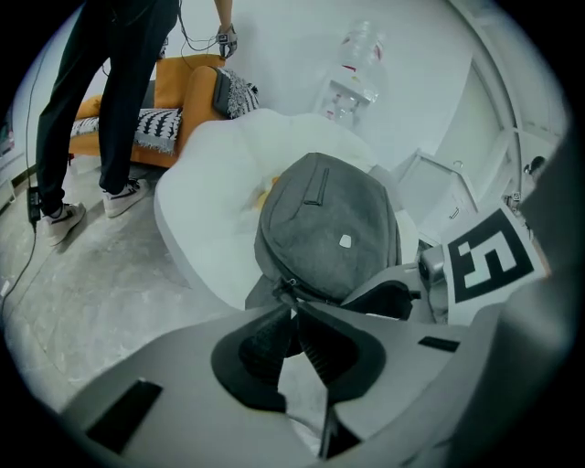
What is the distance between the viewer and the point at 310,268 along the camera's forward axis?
0.185 meters

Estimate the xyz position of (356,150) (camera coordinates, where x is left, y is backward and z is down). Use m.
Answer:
(-0.316, -0.552, -0.387)

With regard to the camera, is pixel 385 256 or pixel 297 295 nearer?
pixel 297 295

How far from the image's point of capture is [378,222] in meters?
0.265

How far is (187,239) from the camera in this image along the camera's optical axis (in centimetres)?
21.1

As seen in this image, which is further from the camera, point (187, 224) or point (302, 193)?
point (302, 193)

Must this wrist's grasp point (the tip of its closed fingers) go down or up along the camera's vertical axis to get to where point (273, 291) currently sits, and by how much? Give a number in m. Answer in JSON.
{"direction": "down", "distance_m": 0.028}

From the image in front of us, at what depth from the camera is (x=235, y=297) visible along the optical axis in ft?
0.646

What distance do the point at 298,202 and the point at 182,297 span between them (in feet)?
1.222

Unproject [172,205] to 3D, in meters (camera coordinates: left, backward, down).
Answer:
(0.217, -0.210, -0.052)

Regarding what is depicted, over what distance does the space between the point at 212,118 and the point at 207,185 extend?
0.314 m

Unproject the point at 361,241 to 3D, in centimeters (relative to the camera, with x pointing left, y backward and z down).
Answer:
(-13.0, -23.1, 1.6)

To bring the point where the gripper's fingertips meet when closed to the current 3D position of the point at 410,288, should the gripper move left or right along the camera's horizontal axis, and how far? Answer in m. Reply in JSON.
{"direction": "right", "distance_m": 0.114}

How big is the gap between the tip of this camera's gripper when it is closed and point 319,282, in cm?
7.5

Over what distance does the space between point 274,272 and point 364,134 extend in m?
1.190

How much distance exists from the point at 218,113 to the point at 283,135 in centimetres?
25.3

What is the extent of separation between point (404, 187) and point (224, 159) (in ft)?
4.684

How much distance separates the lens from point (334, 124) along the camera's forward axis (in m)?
0.541

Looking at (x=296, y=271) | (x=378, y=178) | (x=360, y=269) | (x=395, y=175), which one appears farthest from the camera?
(x=395, y=175)

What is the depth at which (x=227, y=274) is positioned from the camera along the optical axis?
0.208 metres

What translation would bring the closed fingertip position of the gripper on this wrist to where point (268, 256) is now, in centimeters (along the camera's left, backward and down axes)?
(3.8, -8.8, -2.0)

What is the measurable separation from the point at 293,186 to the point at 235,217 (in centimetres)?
13.3

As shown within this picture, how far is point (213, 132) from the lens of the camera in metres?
0.310

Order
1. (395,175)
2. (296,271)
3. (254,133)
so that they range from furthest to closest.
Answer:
(395,175) > (254,133) > (296,271)

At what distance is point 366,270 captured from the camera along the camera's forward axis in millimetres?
203

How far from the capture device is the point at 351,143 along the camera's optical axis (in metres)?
0.550

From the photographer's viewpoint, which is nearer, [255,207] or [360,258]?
[360,258]
